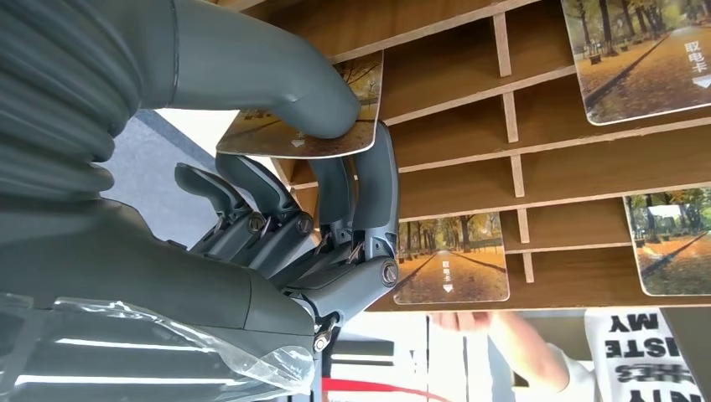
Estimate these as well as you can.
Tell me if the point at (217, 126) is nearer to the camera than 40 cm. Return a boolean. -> True
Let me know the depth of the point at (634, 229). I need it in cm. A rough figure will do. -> 14 cm
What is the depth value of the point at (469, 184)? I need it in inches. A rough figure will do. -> 6 in
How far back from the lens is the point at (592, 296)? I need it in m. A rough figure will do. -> 0.16 m
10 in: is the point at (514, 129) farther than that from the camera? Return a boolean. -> False
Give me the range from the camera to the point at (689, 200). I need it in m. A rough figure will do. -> 0.14 m
